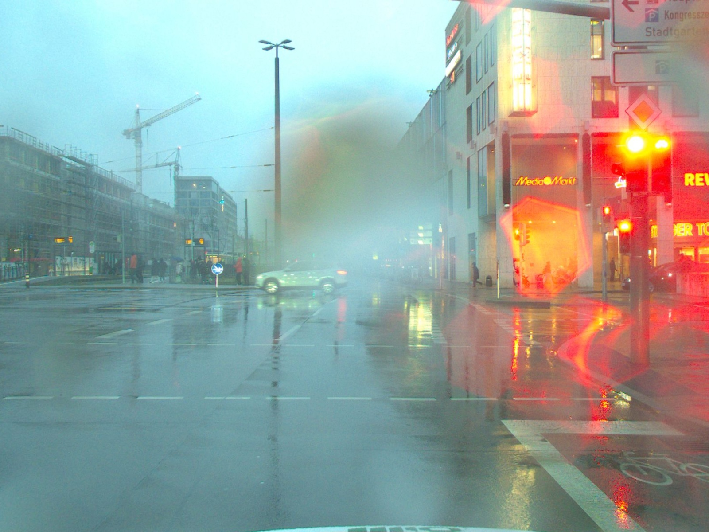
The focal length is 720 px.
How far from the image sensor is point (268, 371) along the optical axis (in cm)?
980

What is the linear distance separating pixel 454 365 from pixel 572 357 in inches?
1787

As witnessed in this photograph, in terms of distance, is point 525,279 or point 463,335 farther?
point 463,335

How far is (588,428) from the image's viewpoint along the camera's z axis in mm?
6650

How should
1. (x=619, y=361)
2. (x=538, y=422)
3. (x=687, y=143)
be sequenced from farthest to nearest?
(x=687, y=143)
(x=619, y=361)
(x=538, y=422)

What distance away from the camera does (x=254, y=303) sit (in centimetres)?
3962

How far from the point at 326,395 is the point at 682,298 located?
1993 centimetres

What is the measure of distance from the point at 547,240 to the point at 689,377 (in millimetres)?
42682

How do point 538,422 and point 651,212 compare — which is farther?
point 651,212

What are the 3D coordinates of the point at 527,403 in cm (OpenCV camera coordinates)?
(190, 143, 782)

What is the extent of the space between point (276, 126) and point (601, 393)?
39.6 metres

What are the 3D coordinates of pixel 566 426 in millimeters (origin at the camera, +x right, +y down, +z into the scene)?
(1992, 1441, 6699)

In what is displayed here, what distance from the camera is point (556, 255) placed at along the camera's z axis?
168 ft

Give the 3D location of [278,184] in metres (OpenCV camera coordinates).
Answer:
(-4.81, -4.96, 45.59)

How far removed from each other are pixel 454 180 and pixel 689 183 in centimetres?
1918

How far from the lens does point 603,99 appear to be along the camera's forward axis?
10.7 metres

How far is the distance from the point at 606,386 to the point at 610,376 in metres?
0.94

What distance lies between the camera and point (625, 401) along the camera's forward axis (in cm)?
784

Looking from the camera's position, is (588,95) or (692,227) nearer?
(588,95)

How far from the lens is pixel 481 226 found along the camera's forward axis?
5099 cm

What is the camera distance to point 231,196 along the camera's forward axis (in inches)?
1549

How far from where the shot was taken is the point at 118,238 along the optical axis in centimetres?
4554

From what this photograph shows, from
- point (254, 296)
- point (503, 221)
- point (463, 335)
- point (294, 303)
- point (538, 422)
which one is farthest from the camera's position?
point (463, 335)
